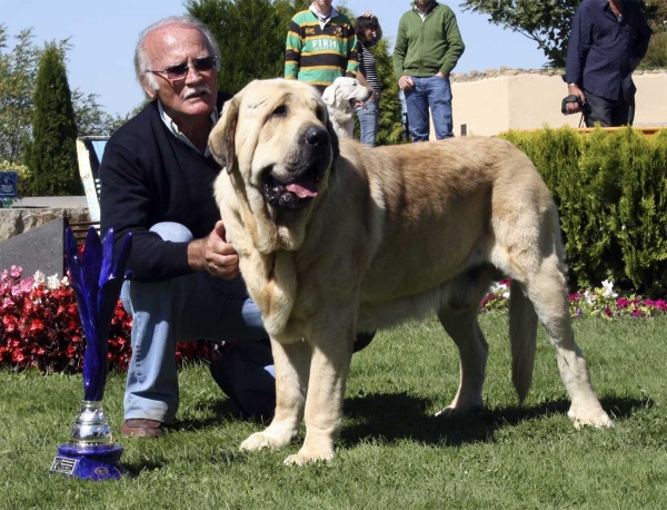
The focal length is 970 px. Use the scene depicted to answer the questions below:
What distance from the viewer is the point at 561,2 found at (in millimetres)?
31594

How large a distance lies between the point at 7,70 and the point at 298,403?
19.6m

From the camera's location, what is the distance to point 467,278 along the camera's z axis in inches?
188

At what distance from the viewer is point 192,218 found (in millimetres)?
4613

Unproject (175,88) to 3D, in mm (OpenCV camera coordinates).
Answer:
(-736, -772, 4500)

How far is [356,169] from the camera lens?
414 cm

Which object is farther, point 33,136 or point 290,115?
point 33,136

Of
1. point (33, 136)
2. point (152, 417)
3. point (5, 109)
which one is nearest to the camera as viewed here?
point (152, 417)

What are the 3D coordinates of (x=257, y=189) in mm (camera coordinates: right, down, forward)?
(-297, -254, 3775)

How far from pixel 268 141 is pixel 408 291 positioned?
1.19 m

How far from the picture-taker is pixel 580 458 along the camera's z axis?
386cm

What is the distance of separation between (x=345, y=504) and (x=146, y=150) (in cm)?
200

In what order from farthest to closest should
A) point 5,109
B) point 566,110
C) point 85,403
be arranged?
point 5,109 > point 566,110 > point 85,403

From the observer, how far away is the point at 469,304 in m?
4.83

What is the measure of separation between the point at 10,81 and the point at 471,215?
18711 millimetres

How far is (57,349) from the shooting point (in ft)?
19.5

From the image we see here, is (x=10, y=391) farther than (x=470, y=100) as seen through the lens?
No

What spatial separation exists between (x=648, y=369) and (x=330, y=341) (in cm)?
254

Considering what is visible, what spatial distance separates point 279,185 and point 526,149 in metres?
4.89

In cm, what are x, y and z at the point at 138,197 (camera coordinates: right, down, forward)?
(-89, -26, 441)

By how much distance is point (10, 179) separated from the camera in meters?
10.5

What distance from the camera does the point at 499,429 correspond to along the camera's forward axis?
4.43 meters

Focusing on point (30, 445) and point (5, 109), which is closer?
point (30, 445)
